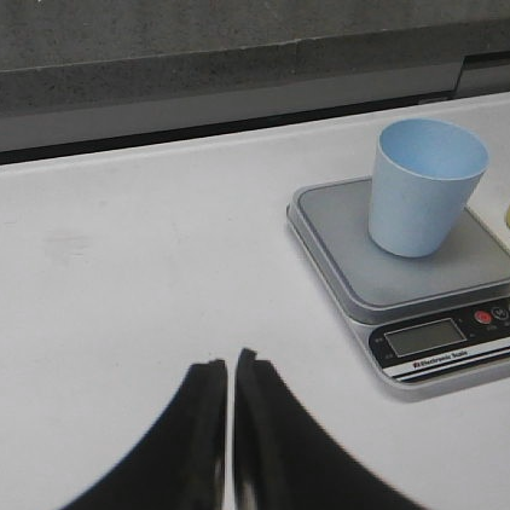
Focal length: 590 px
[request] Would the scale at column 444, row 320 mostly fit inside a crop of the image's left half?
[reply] no
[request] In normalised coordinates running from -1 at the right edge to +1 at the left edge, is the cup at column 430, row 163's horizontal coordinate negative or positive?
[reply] negative
